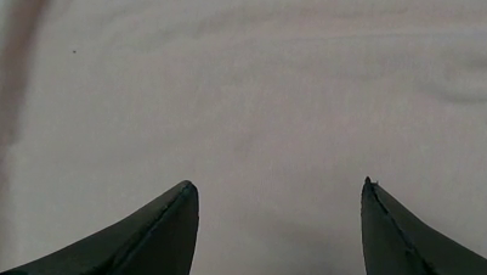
how much distance between gripper fingers and the pink cloth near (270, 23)
Give it in mm. Number only.
Answer: 144
